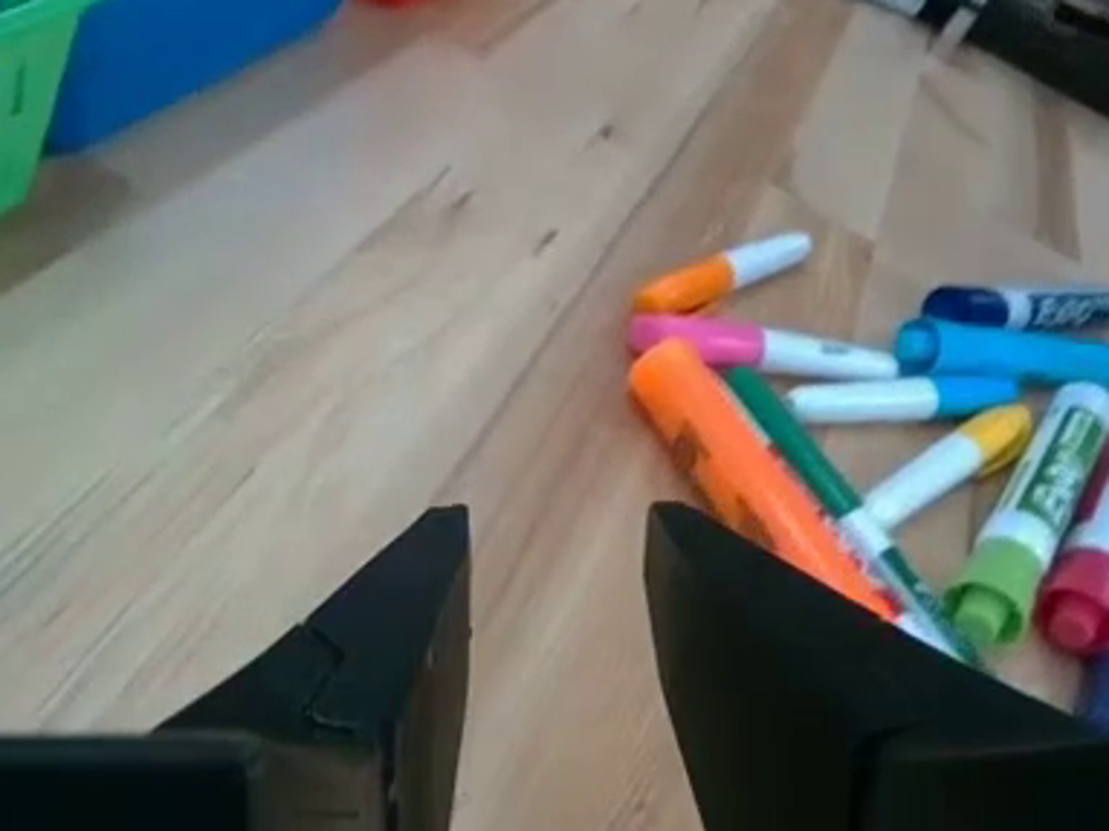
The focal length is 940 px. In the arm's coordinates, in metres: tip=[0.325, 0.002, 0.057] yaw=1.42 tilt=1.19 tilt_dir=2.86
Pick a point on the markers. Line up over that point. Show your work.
Markers: pixel (980, 444)
Spot straight below the gripper: (420, 789)
Error right in the image ≈ 0.150 m
Error up in the image ≈ 0.112 m
Image right, in the arm's axes = (cos(yaw), sin(yaw)) = (cos(1.42), sin(1.42)) = (0.150, 0.989)
Image up, in the arm's axes = (-sin(yaw), cos(yaw)) = (-0.989, 0.150)
Move = error right * image right + error up * image up = 0.150 * (0.150, 0.989) + 0.112 * (-0.989, 0.150) = (-0.088, 0.165) m
Target = tip + move = (0.325, 0.002) + (-0.088, 0.165) = (0.237, 0.167) m
Distance to move = sqrt((-0.088)^2 + 0.165^2) = 0.187 m
Already lined up (within 0.02 m)? 0.187 >= 0.02, so no
